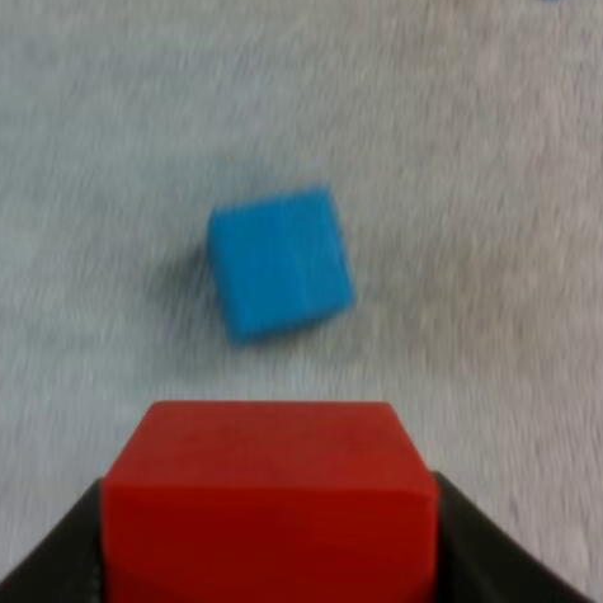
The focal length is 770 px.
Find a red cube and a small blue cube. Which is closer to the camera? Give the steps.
Red cube: pixel (238, 502), depth ~ 8.7 cm
Small blue cube: pixel (274, 250), depth ~ 24.8 cm
Compare the depths: 8.7 < 24.8
Closer: red cube
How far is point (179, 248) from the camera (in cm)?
28.9
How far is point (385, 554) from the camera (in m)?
0.087
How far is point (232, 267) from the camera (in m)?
0.248
